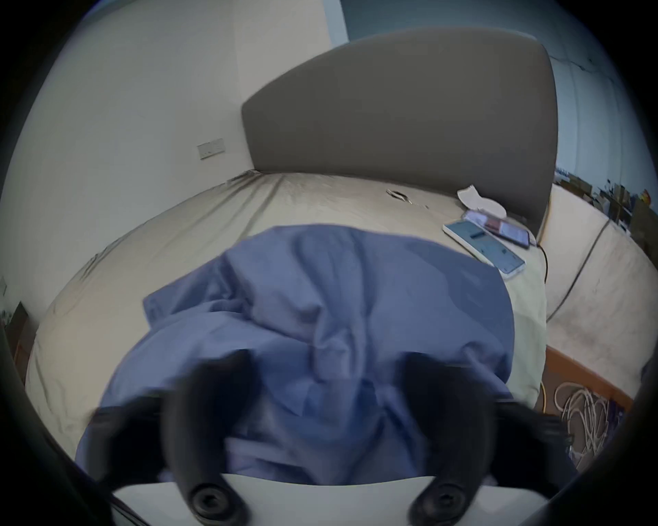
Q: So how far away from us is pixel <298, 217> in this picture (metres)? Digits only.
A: 0.385
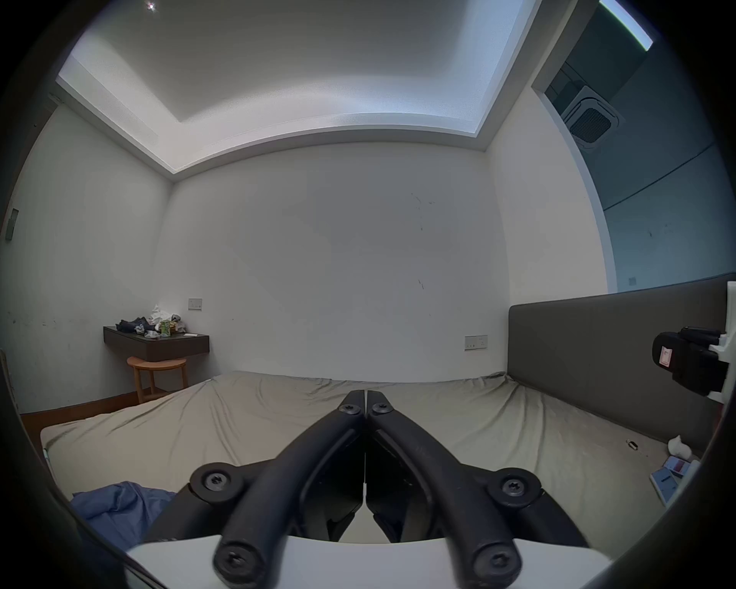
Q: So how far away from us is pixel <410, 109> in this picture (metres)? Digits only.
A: 1.462
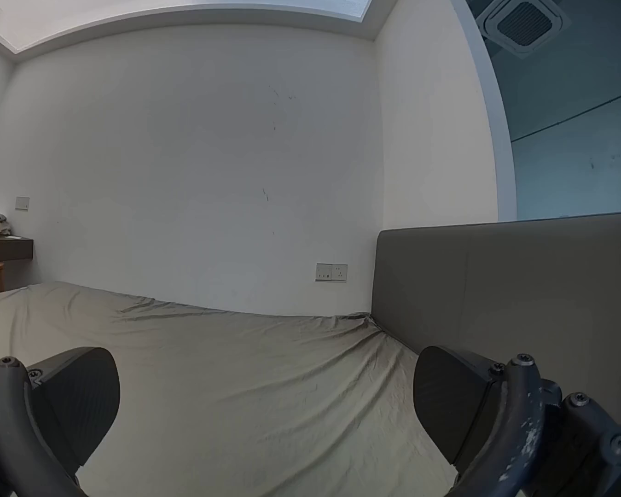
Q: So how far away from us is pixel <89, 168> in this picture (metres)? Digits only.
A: 1.158
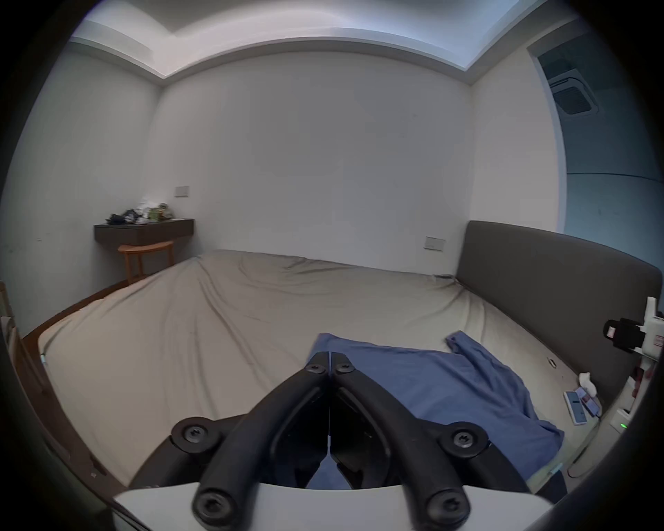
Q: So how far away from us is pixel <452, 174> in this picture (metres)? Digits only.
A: 1.256
